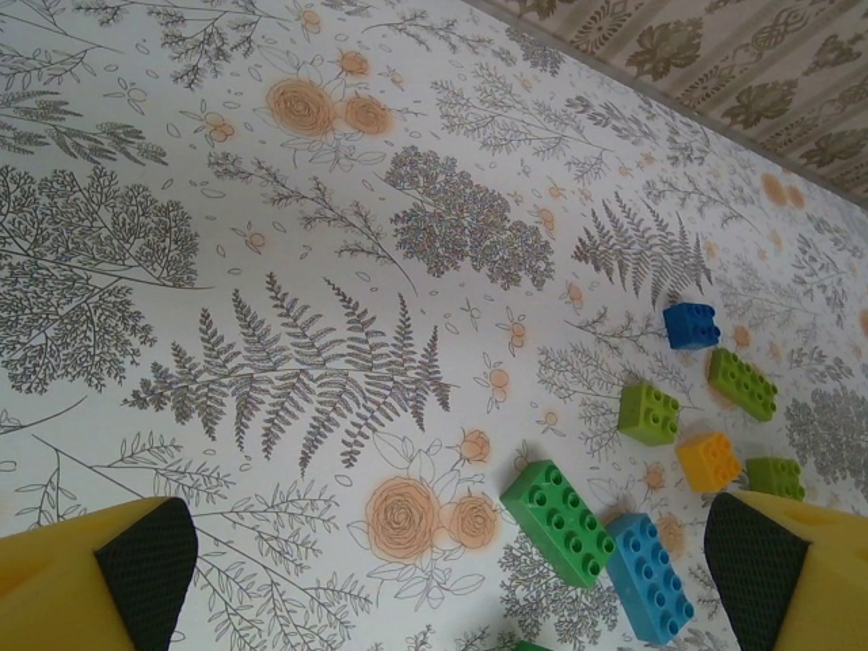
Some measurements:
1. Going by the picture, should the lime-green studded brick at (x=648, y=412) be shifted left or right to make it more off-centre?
right
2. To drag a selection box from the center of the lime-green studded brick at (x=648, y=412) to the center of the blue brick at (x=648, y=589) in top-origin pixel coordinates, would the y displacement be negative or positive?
positive
